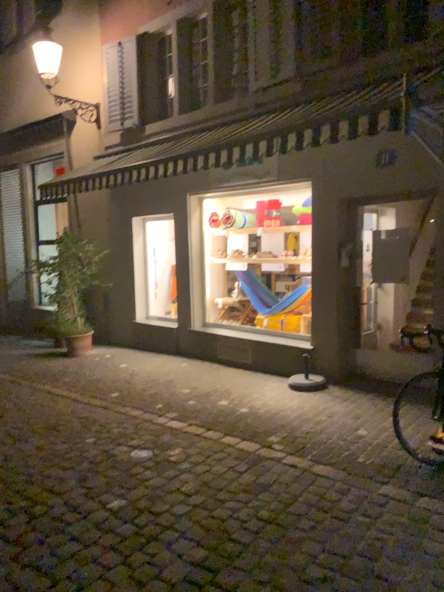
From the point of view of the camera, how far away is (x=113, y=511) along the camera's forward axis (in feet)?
10.2

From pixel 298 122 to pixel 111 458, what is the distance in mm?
3338

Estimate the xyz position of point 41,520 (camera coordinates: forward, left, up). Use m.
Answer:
(3.03, 1.10, -1.42)

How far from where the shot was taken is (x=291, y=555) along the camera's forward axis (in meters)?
2.63

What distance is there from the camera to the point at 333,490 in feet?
10.9

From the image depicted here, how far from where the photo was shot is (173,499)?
3250 mm

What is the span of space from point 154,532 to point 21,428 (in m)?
2.30

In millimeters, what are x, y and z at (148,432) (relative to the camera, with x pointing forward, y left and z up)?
(4477, 665, -1302)

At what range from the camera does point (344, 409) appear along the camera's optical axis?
15.6ft

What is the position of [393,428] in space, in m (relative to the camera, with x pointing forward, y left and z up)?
(3.62, -1.27, -1.02)

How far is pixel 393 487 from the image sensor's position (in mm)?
3320

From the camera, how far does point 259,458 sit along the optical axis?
3.85 meters

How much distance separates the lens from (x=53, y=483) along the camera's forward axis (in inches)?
139

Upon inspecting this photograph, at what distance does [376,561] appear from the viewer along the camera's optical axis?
2.56 meters
